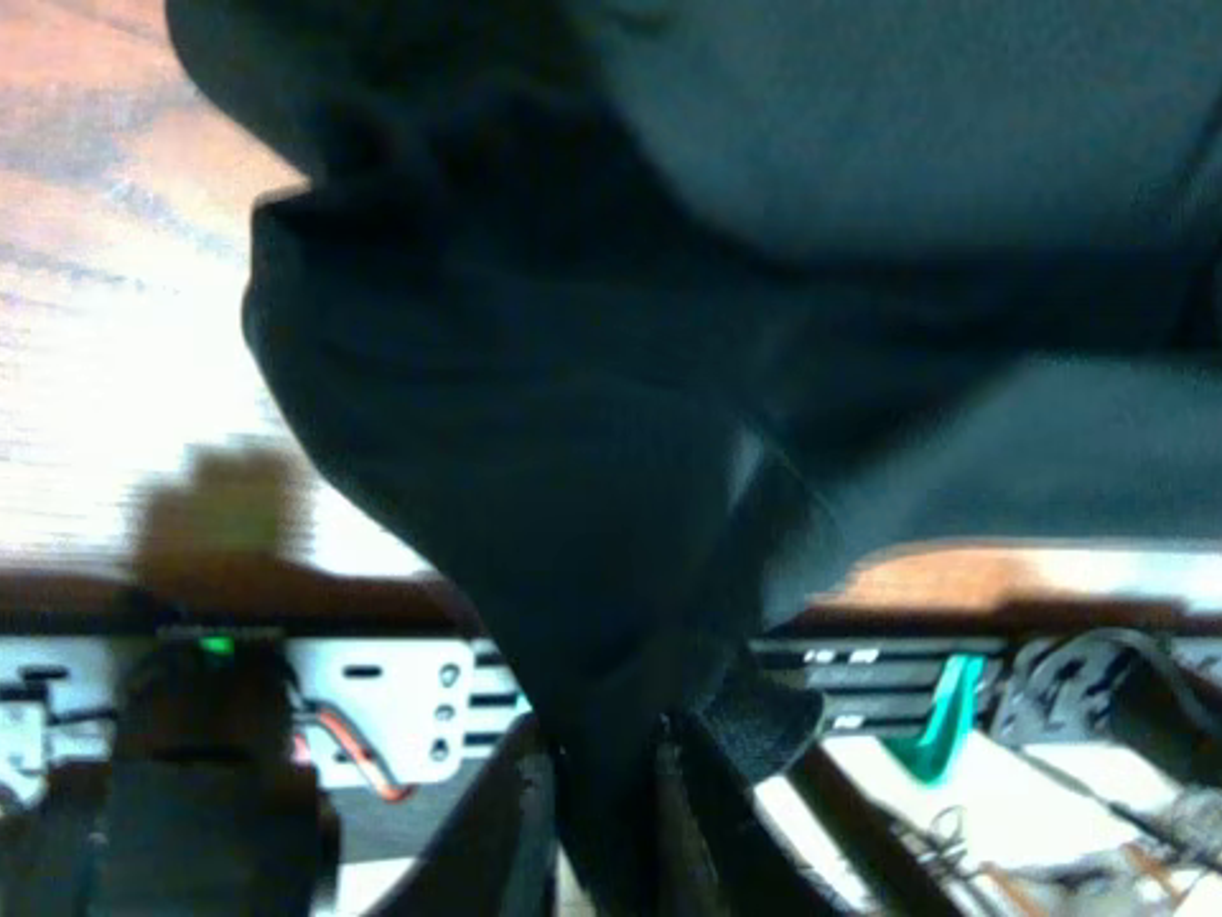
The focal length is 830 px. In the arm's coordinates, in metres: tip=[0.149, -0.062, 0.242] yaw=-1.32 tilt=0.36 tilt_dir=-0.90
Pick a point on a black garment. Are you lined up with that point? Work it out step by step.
Black garment: pixel (698, 340)
Going straight down, the gripper lands at: (405, 370)
Error right in the image ≈ 0.116 m
Error up in the image ≈ 0.005 m
Image right, in the arm's axes = (cos(yaw), sin(yaw)) = (cos(-1.32), sin(-1.32)) = (0.248, -0.969)
Image up, in the arm's axes = (-sin(yaw), cos(yaw)) = (0.969, 0.248)
Move = error right × image right + error up × image up = 0.116 × (0.248, -0.969) + 0.005 × (0.969, 0.248) = (0.034, -0.111) m
New position = tip + move = (0.149, -0.062) + (0.034, -0.111) = (0.183, -0.173) m
Length of the move = √(0.034² + (-0.111)²) = 0.116 m
Lined up (within 0.02 m)? 0.116 ≥ 0.02, so no
